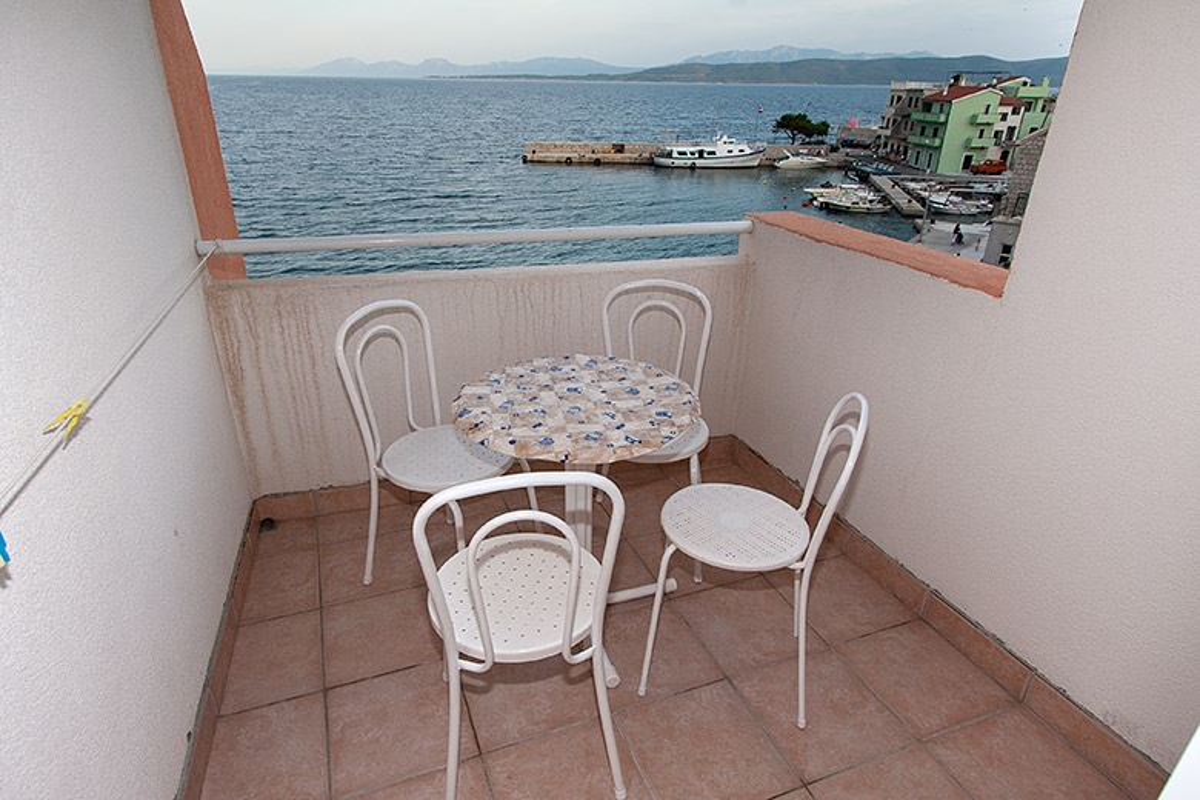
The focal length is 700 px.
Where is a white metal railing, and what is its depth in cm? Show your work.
Pixel: (463, 239)
Opposite edges: (196, 248), (750, 225)
Size in pixels = sqrt((750 - 196)^2 + (248 - 225)^2) = 554 px
Actual size ≈ 195.0 cm
Depth = focal length * actual size / size in pixels = 700 * 195.0 / 554 = 246.4 cm
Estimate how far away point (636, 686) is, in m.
2.360
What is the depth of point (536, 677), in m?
2.366
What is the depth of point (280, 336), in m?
2.515
